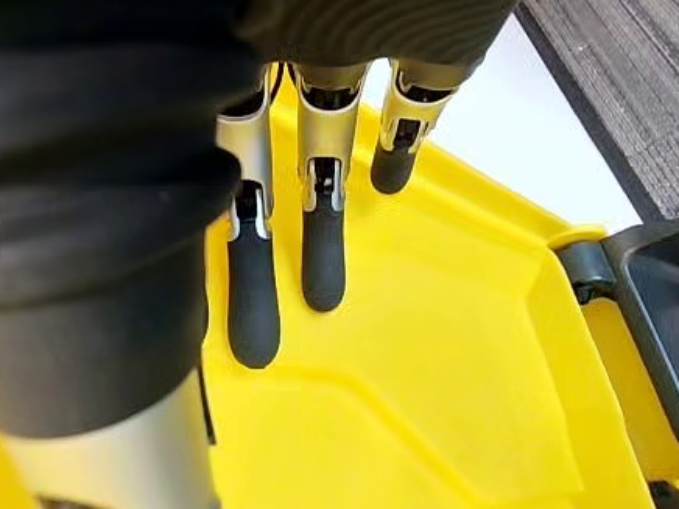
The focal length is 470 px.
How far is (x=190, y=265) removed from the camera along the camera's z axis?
0.059m

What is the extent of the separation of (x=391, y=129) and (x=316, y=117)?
0.023m

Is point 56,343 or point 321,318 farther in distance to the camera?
point 321,318

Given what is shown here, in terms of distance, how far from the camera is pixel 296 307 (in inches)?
6.94

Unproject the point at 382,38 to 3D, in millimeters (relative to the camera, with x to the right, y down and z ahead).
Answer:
(7, -37, 81)

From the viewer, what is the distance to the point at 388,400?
18.3 cm

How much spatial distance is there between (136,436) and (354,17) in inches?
2.72

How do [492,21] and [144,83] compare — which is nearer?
[144,83]

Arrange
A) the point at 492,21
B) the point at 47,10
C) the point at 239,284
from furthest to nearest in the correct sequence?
the point at 239,284 → the point at 492,21 → the point at 47,10

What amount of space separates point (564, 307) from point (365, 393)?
13.9 cm

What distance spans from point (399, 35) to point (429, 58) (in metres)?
0.012

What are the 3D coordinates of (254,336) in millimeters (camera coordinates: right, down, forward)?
(-27, 26, 150)

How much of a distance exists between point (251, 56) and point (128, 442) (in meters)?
0.052

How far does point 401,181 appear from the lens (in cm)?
17.2

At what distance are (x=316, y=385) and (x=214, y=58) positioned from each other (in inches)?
5.32

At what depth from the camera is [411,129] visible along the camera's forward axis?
143 mm

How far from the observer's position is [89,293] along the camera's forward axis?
0.049m

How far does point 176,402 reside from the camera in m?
0.062

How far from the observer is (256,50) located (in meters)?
0.062

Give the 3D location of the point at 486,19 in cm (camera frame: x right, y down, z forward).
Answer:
(2.5, -4.1, 8.3)

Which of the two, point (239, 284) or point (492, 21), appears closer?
point (492, 21)

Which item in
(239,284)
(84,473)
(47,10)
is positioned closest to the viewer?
(47,10)

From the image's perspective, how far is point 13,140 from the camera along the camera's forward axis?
39 millimetres
